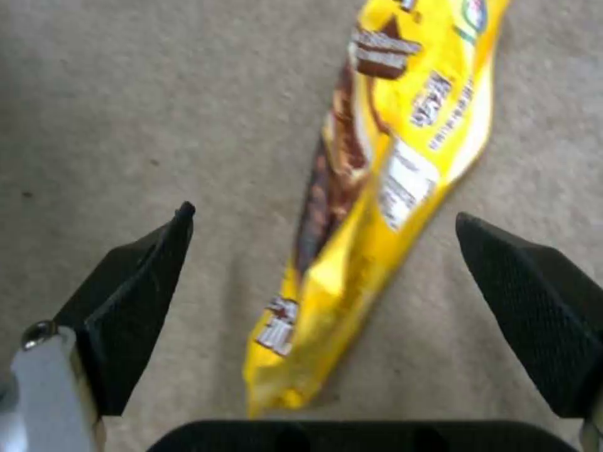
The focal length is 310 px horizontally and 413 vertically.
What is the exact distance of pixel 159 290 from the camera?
9.1cm

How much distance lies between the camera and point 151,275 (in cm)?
8.5

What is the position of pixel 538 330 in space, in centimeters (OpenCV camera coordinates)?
(6.3, 2.1, 8.1)

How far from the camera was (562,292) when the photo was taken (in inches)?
3.00

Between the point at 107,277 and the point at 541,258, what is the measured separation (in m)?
0.118

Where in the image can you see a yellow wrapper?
(370, 189)

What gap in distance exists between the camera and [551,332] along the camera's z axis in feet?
0.253

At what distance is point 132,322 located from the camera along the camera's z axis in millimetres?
78

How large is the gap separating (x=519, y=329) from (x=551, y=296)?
0.049ft

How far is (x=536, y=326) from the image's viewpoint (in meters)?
0.081

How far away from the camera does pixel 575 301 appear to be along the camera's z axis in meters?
0.074

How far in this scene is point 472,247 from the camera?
0.364 ft

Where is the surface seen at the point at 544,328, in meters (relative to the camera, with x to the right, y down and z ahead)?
(0.063, 0.020, 0.079)
